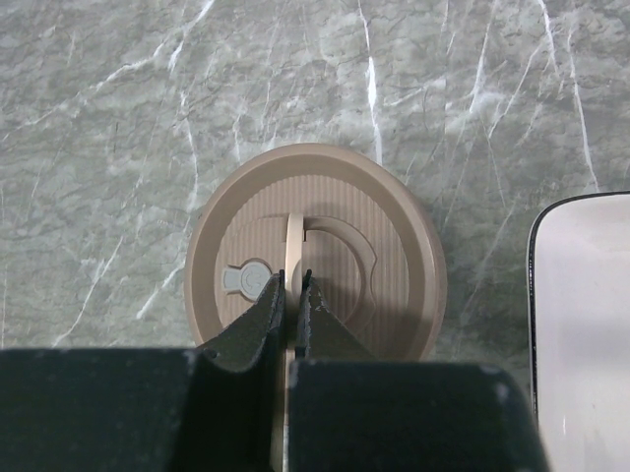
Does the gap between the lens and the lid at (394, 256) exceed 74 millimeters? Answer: Yes.
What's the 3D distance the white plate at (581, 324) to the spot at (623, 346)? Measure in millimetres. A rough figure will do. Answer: 24 millimeters.
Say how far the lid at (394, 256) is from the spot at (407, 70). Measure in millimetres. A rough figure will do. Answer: 132 millimeters.
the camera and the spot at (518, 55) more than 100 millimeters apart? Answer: Yes.
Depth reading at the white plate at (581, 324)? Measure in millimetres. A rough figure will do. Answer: 179 millimeters.
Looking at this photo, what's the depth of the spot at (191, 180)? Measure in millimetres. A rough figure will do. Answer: 261 millimeters.
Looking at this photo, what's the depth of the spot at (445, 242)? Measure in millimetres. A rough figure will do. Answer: 216 millimeters.
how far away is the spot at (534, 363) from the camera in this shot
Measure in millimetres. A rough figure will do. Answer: 173 millimeters.
